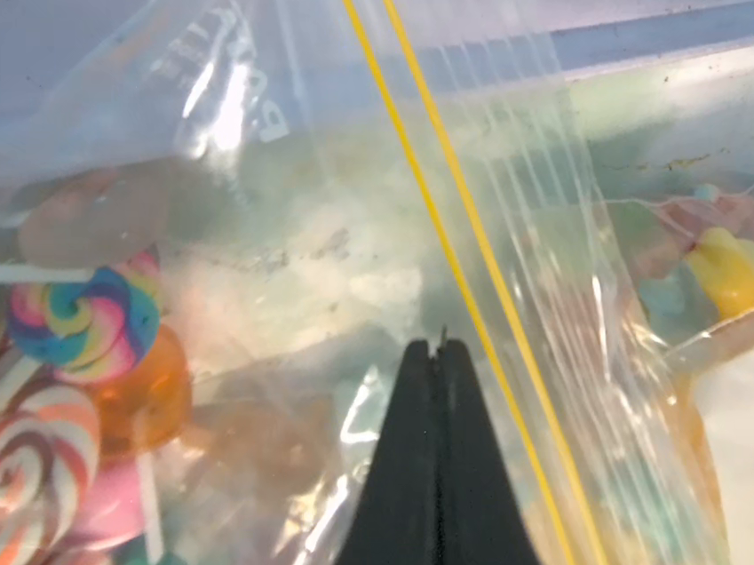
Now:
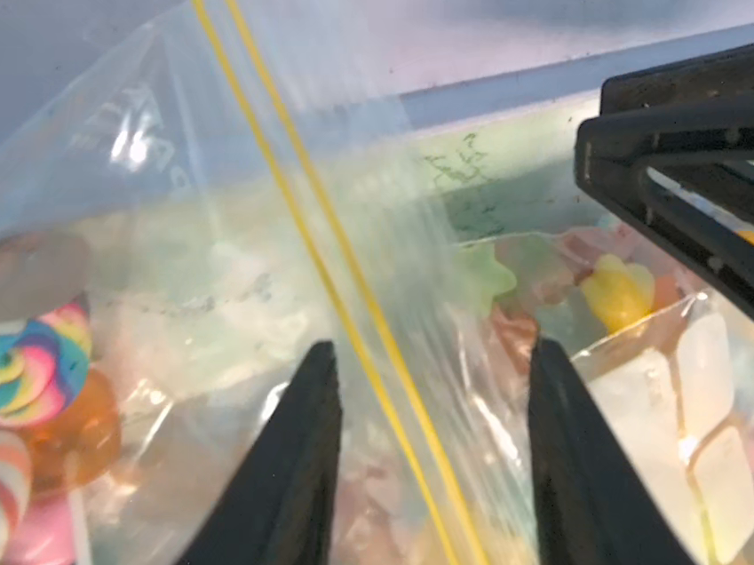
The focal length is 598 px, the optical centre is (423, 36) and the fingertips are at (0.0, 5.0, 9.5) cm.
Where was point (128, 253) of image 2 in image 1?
[202, 200]
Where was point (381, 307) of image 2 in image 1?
[507, 272]
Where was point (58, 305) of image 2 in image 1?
[130, 253]
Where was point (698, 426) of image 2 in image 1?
out of view
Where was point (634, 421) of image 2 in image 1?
out of view
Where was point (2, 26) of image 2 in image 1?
out of view
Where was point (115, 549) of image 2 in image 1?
[182, 517]
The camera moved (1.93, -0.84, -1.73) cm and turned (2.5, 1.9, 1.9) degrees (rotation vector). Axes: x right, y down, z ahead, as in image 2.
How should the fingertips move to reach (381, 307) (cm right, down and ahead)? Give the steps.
In image 1: (507, 272)
Lens distortion: small
Without the rotation = (507, 272) rotated by (-2.5, -1.9, -1.9) degrees = (497, 299)
Shift in x = 497 - 381 = 116 px
Pixels from centre = 497 - 423 = 74 px
Depth = (focal length * move right - pixels from centre * move ahead) / shift = (598 * 1.93 - 74 * (-1.73)) / 116 = (1154.14 - (-128.02)) / 116 = 1282.16 / 116 = 11.1 cm
Right of the camera: about -0.8 cm
Down from the camera: about 4.7 cm
From the fingertips = (right, down, depth) - fingertips = (-0.8, 4.7, 11.1) - (0.0, 5.0, 9.5) = (-0.8, -0.3, 1.6) cm
Would the fingertips close on that exact spot? maybe
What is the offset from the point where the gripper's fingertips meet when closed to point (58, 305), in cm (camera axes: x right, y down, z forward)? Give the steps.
In image 1: (130, 253)
Lens distortion: small
Without the rotation = (130, 253) rotated by (-2.5, -1.9, -1.9) degrees = (108, 297)
Shift in x = 108 - 58 = 50 px
Pixels from centre = 108 - 423 = -315 px
Depth = (focal length * move right - pixels from centre * move ahead) / shift = (598 * 1.93 - (-315) * (-1.73)) / 50 = (1154.14 - 544.95) / 50 = 609.19 / 50 = 12.2 cm
Right of the camera: about -7.5 cm
Down from the camera: about 5.1 cm
From the fingertips = (right, down, depth) - fingertips = (-7.5, 5.1, 12.2) - (0.0, 5.0, 9.5) = (-7.5, 0.1, 2.7) cm
Would the fingertips close on that exact spot? no
